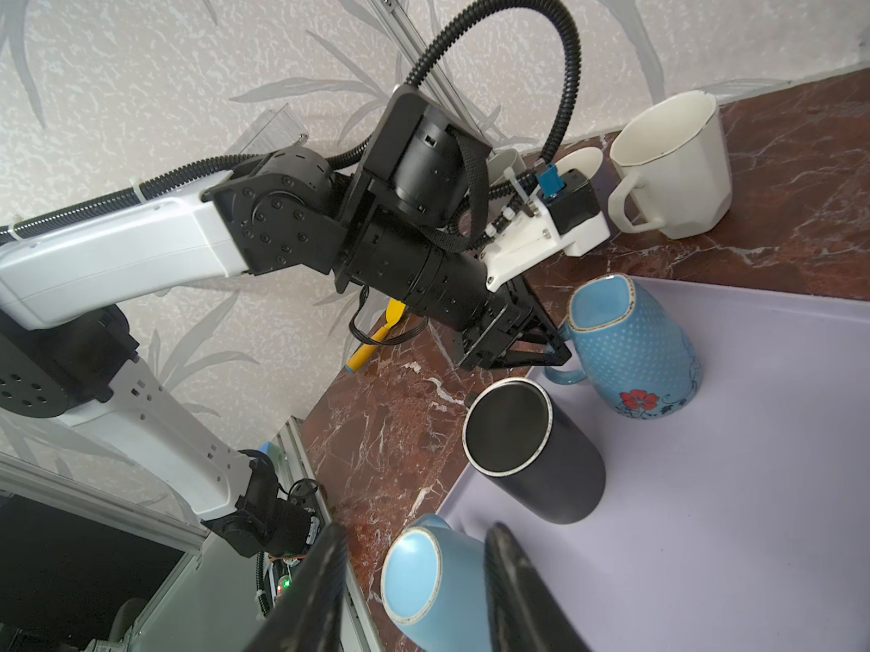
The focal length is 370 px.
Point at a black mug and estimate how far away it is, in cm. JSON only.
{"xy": [527, 446], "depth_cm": 26.6}
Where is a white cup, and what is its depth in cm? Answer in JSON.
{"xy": [693, 184], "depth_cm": 33.1}
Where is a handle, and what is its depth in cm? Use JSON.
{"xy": [617, 200], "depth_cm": 34.2}
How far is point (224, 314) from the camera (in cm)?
72.3
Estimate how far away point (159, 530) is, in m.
0.728
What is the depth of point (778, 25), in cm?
40.5
